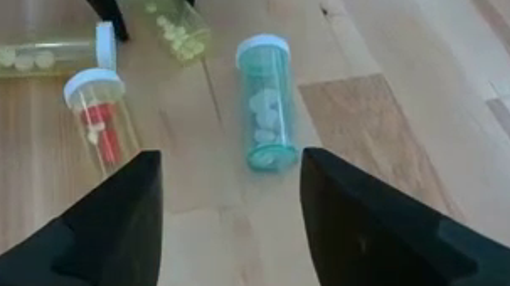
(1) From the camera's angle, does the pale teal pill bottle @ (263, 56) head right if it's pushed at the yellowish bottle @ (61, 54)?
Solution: No.
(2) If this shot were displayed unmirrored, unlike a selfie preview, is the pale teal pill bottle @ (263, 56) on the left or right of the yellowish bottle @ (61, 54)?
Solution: Right.
